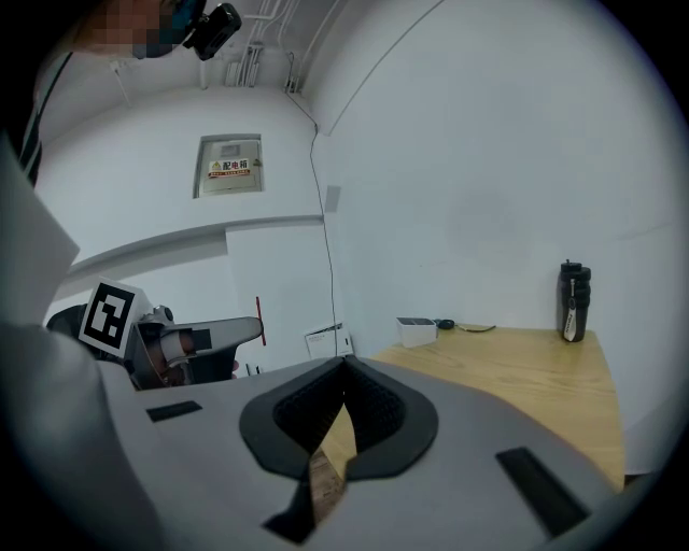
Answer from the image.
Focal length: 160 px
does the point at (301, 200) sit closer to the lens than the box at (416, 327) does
no
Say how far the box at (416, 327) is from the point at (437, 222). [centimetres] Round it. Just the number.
40
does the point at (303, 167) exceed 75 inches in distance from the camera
no
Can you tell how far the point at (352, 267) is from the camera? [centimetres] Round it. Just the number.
109
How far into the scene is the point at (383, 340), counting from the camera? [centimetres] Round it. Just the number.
95
